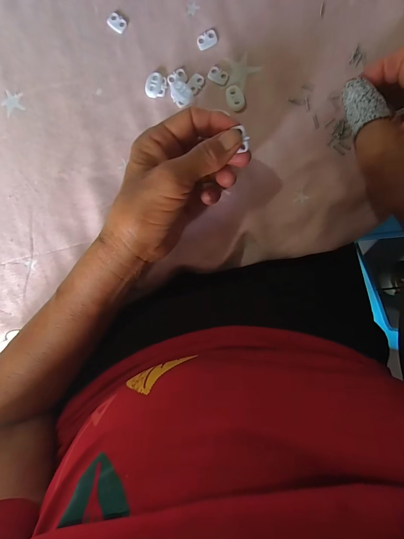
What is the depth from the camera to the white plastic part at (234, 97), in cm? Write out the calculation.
Opposite edges: (235, 85), (235, 112)
True size across the line of sight ≈ 2.5 cm
Size in the image = 112 - 85 = 27 px
Focal length ≈ 270 px
Distance = focal length · true size / size in the image = 270 · 2.5 / 27 = 25.0 cm
